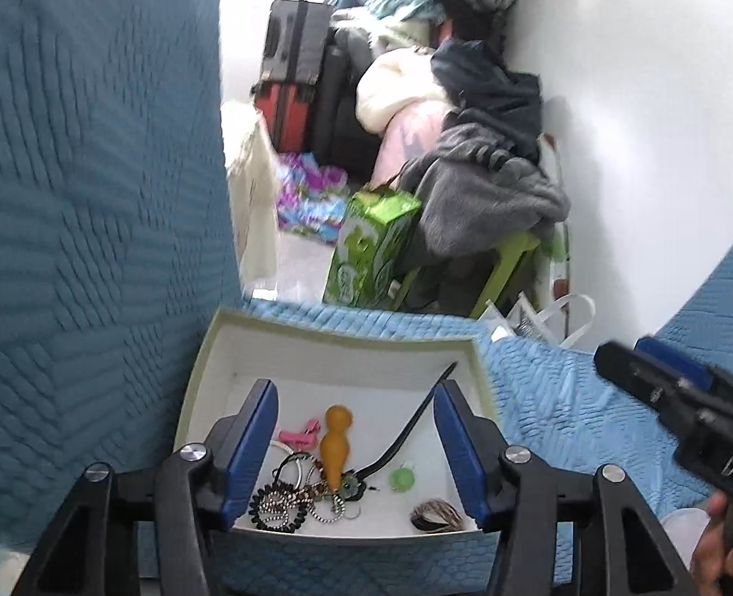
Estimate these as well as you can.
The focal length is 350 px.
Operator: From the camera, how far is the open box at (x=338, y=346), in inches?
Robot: It's about 12.1 inches away.
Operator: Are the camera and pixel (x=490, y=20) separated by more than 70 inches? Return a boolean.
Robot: False
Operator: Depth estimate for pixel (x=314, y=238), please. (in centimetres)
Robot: 120.7 centimetres.
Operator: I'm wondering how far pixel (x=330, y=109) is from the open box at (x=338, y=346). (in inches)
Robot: 49.5 inches
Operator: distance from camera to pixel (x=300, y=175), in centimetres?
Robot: It's roughly 132.5 centimetres from the lens.
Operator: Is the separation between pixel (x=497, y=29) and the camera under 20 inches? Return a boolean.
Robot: False
